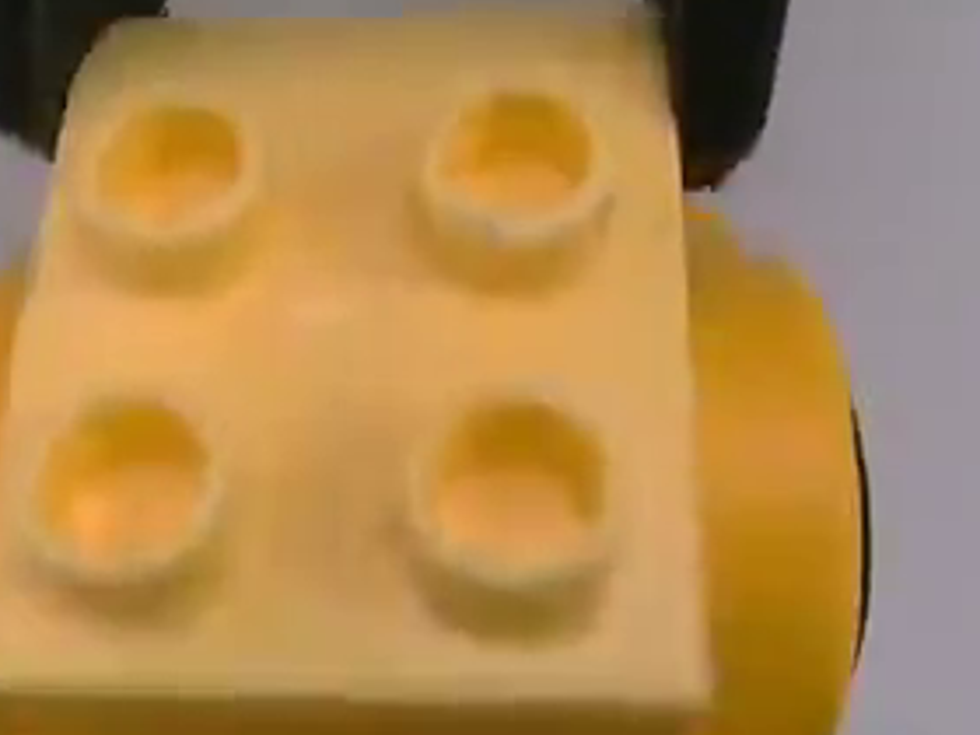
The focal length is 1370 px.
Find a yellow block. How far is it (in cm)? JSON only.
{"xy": [341, 491], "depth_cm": 6.8}
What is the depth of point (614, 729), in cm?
6.7
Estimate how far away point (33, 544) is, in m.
0.065
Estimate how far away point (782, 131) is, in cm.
13.9
